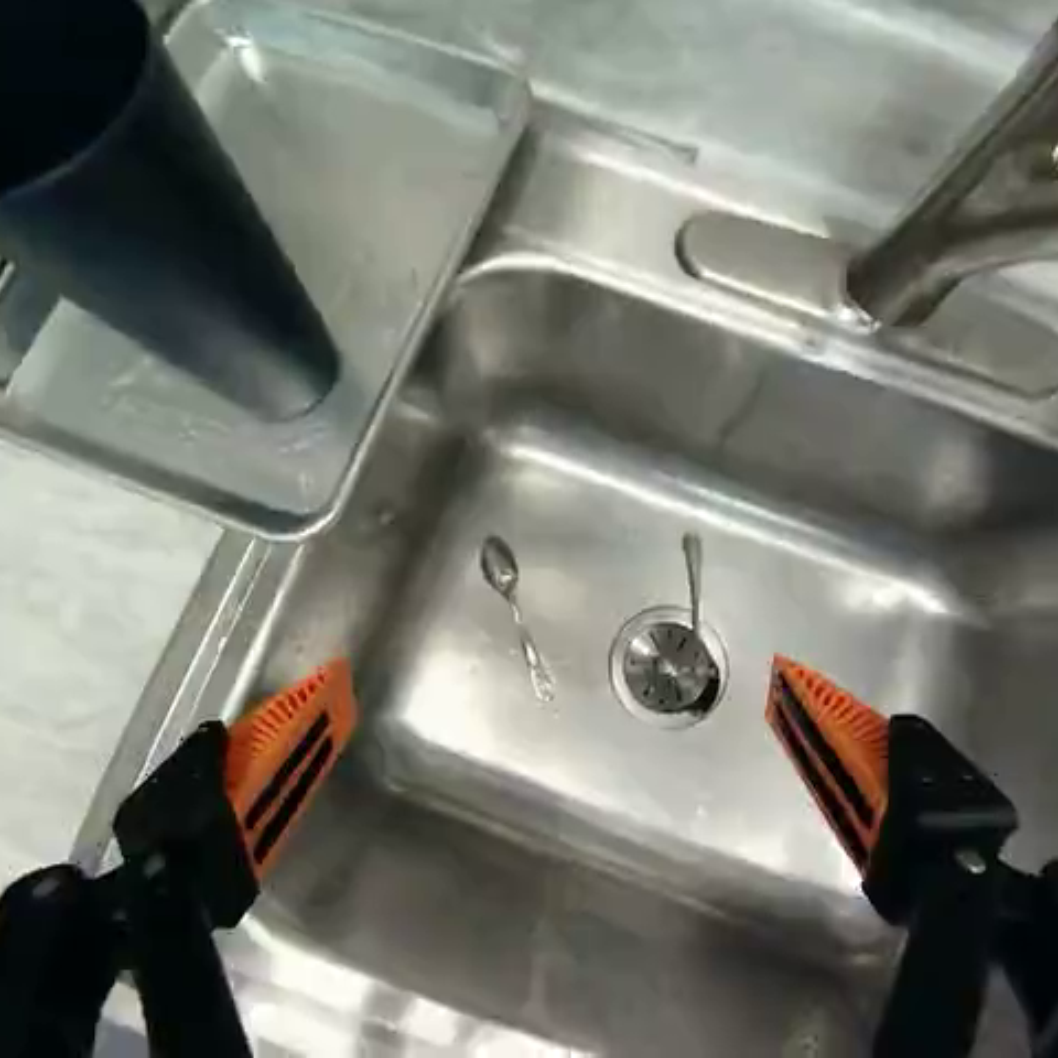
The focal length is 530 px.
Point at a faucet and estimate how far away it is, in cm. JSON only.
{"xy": [977, 210], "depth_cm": 22.8}
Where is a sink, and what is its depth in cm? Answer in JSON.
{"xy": [748, 366], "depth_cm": 35.9}
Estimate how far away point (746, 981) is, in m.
0.36
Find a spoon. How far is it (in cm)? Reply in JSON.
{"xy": [499, 567], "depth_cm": 50.1}
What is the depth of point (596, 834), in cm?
46.1
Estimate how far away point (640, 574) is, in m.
0.51
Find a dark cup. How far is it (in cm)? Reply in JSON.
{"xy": [192, 265], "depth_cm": 18.9}
